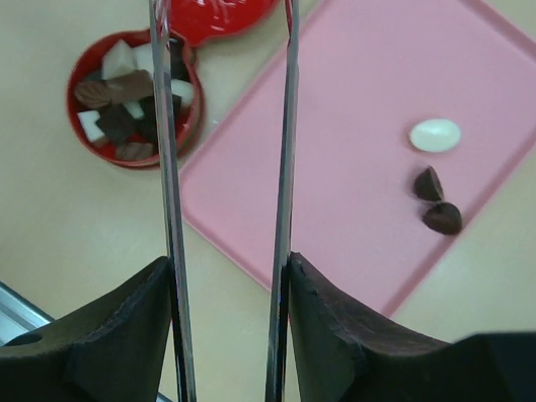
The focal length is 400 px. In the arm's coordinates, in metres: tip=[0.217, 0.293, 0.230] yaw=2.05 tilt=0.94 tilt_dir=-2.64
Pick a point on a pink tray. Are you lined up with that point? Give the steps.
Pink tray: at (402, 48)
Spot straight below the gripper: (247, 248)
Gap right in the picture: about 0.138 m
Gap up in the picture: about 0.173 m
Picture right, in the arm's axes = (cos(yaw), sin(yaw)) = (cos(2.05), sin(2.05)) = (-0.461, 0.887)
Picture up, in the arm's axes = (-sin(yaw), cos(yaw)) = (-0.887, -0.461)
Move = gap right * picture right + gap up * picture up = 0.138 * (-0.461, 0.887) + 0.173 * (-0.887, -0.461) = (-0.217, 0.043) m
Goal = tip + move = (0.217, 0.293) + (-0.217, 0.043) = (0.000, 0.336) m
Length of the move = sqrt((-0.217)^2 + 0.043^2) = 0.221 m
Lined up (within 0.02 m)? 0.221 >= 0.02, so no
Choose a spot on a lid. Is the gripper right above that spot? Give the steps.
Lid: at (218, 1)
Spot straight below the gripper: (247, 248)
Gap right in the picture: about -0.021 m
Gap up in the picture: about 0.205 m
Picture right, in the arm's axes = (cos(yaw), sin(yaw)) = (cos(2.05), sin(2.05)) = (-0.461, 0.887)
Picture up, in the arm's axes = (-sin(yaw), cos(yaw)) = (-0.887, -0.461)
Move = gap right * picture right + gap up * picture up = -0.021 * (-0.461, 0.887) + 0.205 * (-0.887, -0.461) = (-0.172, -0.113) m
Goal = tip + move = (0.217, 0.293) + (-0.172, -0.113) = (0.045, 0.180) m
Length of the move = sqrt((-0.172)^2 + (-0.113)^2) = 0.206 m
Lined up (within 0.02 m)? 0.206 >= 0.02, so no
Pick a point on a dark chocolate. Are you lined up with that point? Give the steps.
Dark chocolate: at (443, 219)
Spot straight below the gripper: (247, 248)
Gap right in the picture: about 0.160 m
Gap up in the picture: about 0.023 m
Picture right, in the arm's axes = (cos(yaw), sin(yaw)) = (cos(2.05), sin(2.05)) = (-0.461, 0.887)
Picture up, in the arm's axes = (-sin(yaw), cos(yaw)) = (-0.887, -0.461)
Move = gap right * picture right + gap up * picture up = 0.160 * (-0.461, 0.887) + 0.023 * (-0.887, -0.461) = (-0.094, 0.131) m
Goal = tip + move = (0.217, 0.293) + (-0.094, 0.131) = (0.123, 0.424) m
Length of the move = sqrt((-0.094)^2 + 0.131^2) = 0.161 m
Lined up (within 0.02 m)? 0.161 >= 0.02, so no
